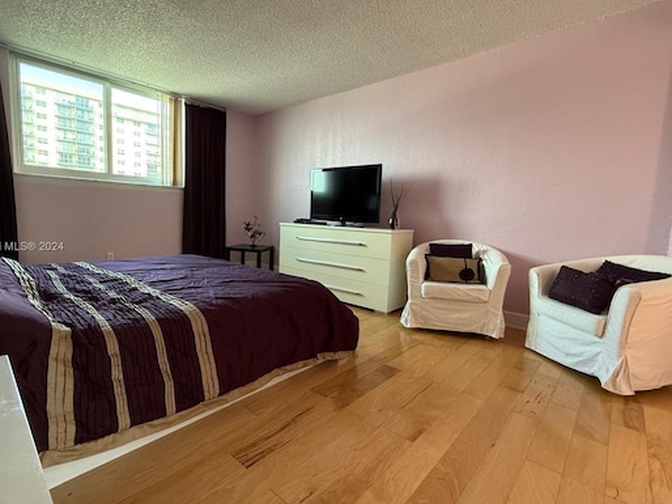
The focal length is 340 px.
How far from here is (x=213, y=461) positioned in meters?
1.27

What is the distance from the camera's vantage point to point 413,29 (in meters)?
2.59

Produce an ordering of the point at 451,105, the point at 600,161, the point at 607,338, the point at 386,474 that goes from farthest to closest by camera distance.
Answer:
the point at 451,105, the point at 600,161, the point at 607,338, the point at 386,474

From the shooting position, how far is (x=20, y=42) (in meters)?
2.65

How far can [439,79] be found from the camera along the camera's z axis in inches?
128

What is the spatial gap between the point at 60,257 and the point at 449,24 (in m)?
3.92

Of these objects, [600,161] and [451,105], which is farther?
[451,105]

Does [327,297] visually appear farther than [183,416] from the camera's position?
Yes

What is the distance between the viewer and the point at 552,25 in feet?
8.55

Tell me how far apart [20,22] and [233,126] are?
2.40m

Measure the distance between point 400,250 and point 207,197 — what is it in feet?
8.43

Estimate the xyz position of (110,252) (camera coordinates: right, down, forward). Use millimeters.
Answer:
(-2409, -1, 3512)

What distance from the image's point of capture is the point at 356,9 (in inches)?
91.1

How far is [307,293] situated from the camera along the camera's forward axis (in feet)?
6.30

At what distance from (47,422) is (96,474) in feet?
0.82

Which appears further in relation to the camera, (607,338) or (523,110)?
(523,110)

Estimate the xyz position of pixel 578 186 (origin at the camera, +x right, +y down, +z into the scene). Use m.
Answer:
(1.79, -0.49, 2.69)

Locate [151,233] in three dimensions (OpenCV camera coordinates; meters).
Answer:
(-2.15, -0.21, 3.84)

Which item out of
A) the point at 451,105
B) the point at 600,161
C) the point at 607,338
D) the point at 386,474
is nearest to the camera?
the point at 386,474

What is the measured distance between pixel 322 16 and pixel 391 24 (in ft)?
1.68

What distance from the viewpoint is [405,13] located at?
2.38 metres

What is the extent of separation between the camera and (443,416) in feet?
5.40

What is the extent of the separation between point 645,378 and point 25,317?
286cm
